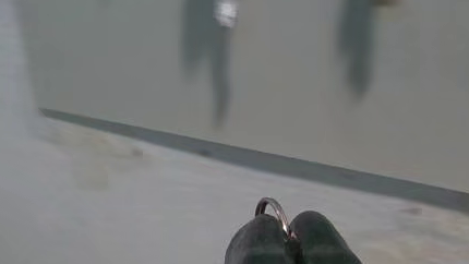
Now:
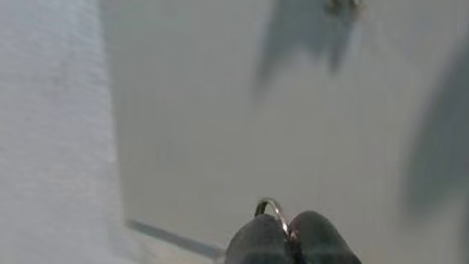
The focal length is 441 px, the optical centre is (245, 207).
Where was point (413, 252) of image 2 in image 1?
[197, 99]
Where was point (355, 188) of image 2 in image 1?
[163, 61]
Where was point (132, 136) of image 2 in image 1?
[33, 41]
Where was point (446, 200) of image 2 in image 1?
[206, 62]
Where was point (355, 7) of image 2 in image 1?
out of view
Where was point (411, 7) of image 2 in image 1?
out of view
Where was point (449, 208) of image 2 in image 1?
[209, 67]
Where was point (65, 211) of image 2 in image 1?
out of view
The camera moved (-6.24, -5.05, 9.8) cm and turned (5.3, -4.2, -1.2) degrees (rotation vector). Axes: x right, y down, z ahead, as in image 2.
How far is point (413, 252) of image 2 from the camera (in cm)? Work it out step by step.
In image 1: (197, 99)
Lens distortion: small
Corrected for the turn = (197, 99) rotated by (-5.3, 4.2, 1.2) degrees = (232, 141)
Parallax in x = 232 - 413 = -181 px
Pixels from centre = 232 - 245 = -13 px
Depth = (focal length * move right - pixels from centre * move ahead) / parallax = (441 * (-6.24) - (-13) * 9.8) / (-181) = (-2751.84 - (-127.4)) / (-181) = -2624.44 / (-181) = 14.5 cm
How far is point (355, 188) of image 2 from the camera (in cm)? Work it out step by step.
In image 1: (163, 61)
Lens distortion: small
Corrected for the turn = (163, 61) rotated by (-5.3, 4.2, 1.2) degrees = (200, 105)
Parallax in x = 200 - 355 = -155 px
Pixels from centre = 200 - 245 = -45 px
Depth = (focal length * move right - pixels from centre * move ahead) / parallax = (441 * (-6.24) - (-45) * 9.8) / (-155) = (-2751.84 - (-441)) / (-155) = -2310.84 / (-155) = 14.9 cm
